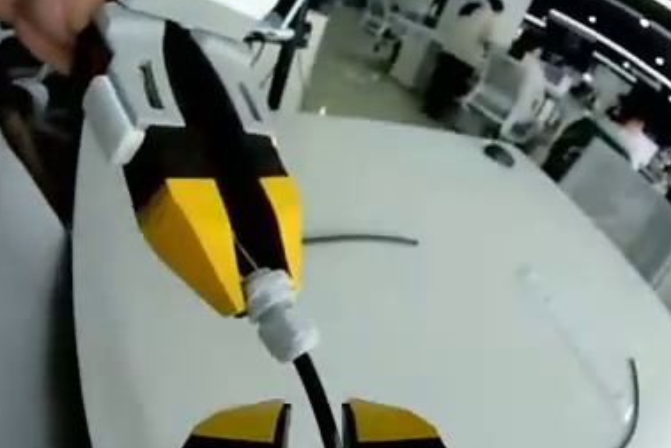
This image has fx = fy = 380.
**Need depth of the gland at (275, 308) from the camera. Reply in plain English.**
It's roughly 12 cm from the lens.

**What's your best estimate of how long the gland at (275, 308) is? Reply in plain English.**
About 3 cm.

